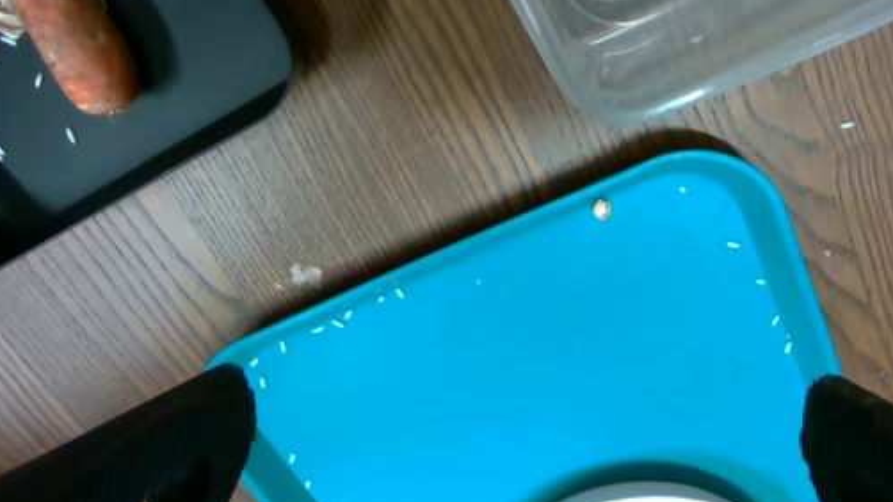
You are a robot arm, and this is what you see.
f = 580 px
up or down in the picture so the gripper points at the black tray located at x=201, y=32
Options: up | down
up
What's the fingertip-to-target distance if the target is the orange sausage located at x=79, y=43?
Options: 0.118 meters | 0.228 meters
0.228 meters
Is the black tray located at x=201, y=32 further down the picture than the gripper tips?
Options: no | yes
no
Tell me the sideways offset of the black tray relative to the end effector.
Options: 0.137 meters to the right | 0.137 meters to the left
0.137 meters to the left
